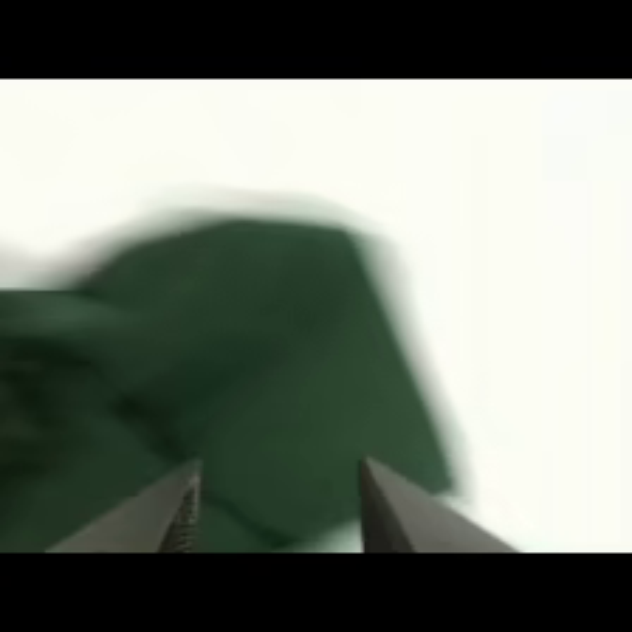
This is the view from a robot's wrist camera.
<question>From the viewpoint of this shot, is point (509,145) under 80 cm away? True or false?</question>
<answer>true</answer>
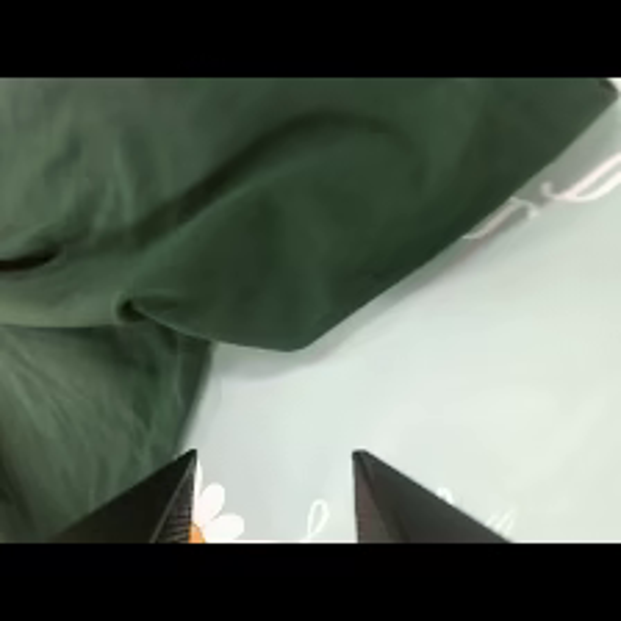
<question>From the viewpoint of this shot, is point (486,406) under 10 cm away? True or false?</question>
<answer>false</answer>
